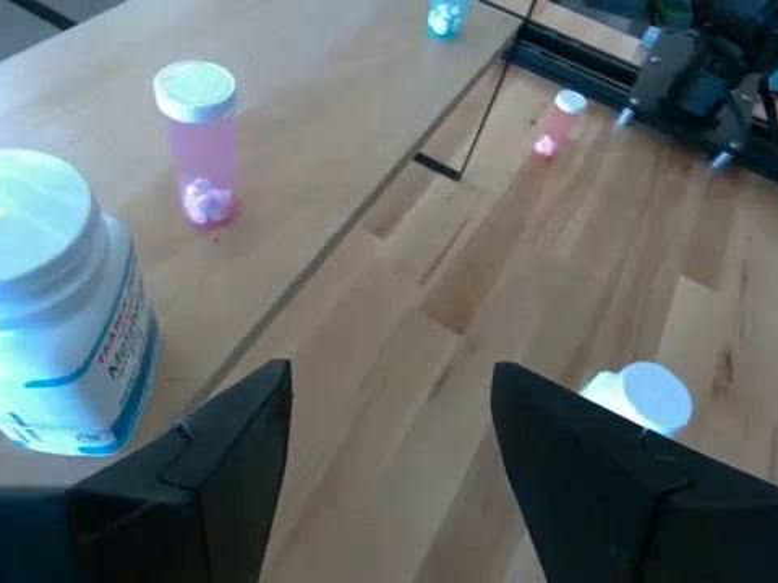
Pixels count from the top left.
If a person has spotted the white bottle at [5, 251], is looking rightward in the picture the right advice for finding the pink bottle at [196, 96]?

yes

Suppose the pink bottle at [196, 96] gets packed so it sits right over the white bottle at [5, 251]. In the photo, does the pink bottle at [196, 96] move left or right?

left

